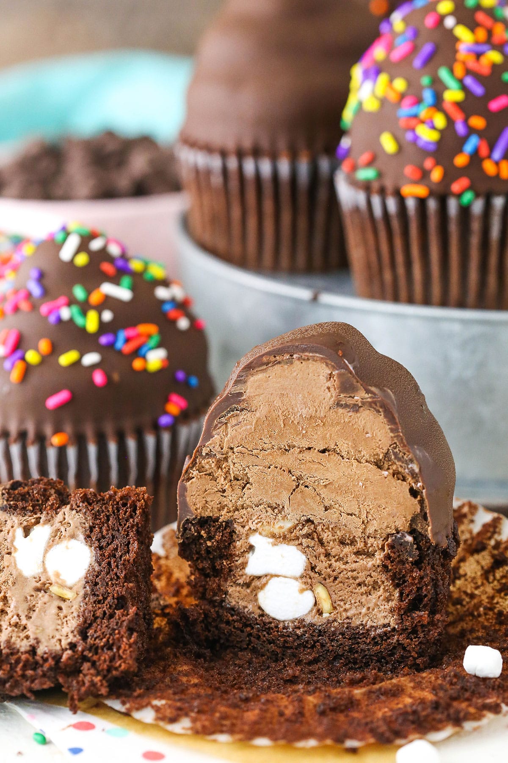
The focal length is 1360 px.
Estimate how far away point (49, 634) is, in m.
0.322
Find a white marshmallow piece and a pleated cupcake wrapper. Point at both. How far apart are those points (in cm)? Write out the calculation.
White marshmallow piece: at (274, 558), depth ~ 33.3 cm
Pleated cupcake wrapper: at (265, 209), depth ~ 47.7 cm
Difference across the image ~ 10.4 cm
Depth difference = 47.7 - 33.3 = 14.4 cm
Straight-line distance = sqrt(difference across the image**2 + depth difference**2) = sqrt(10.4**2 + 14.4**2) = 17.8 cm
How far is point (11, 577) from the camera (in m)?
0.329
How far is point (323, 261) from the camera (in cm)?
48.5
